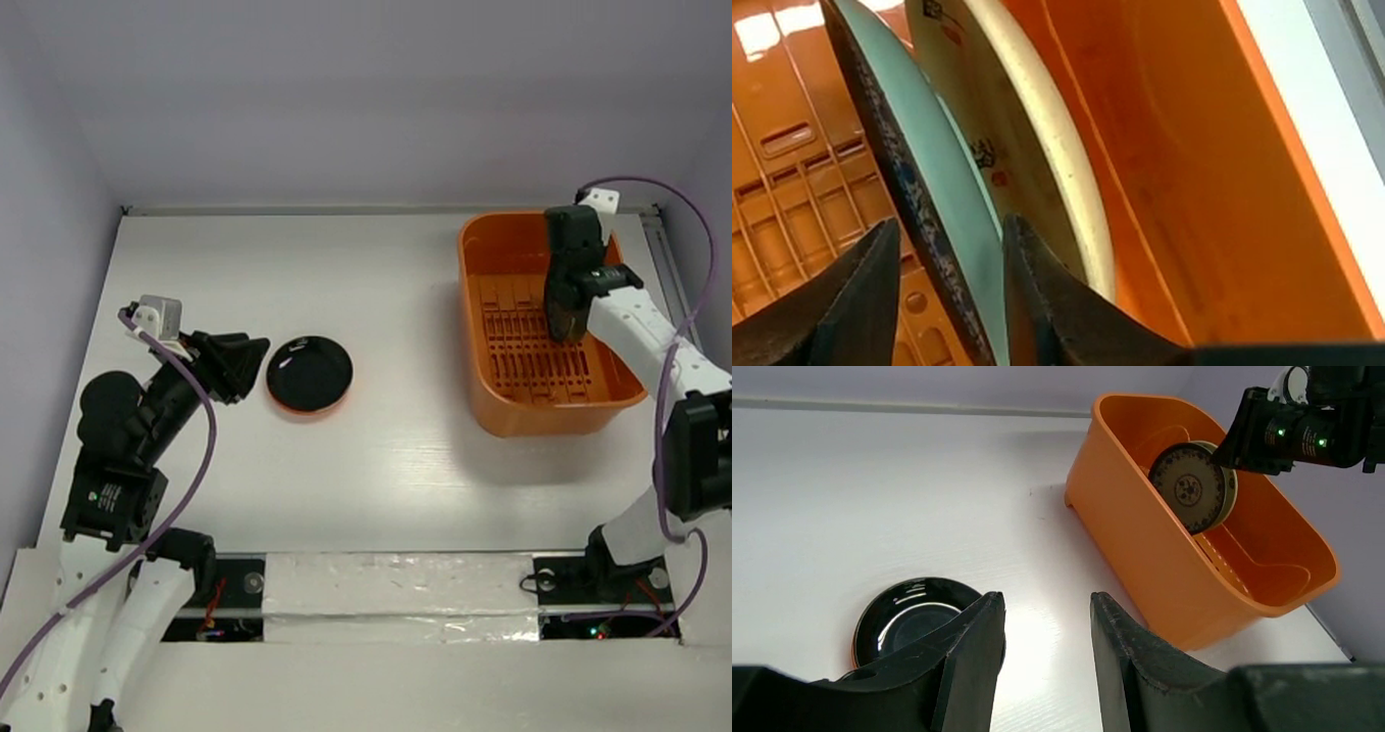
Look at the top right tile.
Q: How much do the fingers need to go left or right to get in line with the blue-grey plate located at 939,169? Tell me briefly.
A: 0.3 centimeters left, approximately.
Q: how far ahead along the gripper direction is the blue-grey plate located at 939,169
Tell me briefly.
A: Looks like 1.4 centimeters.
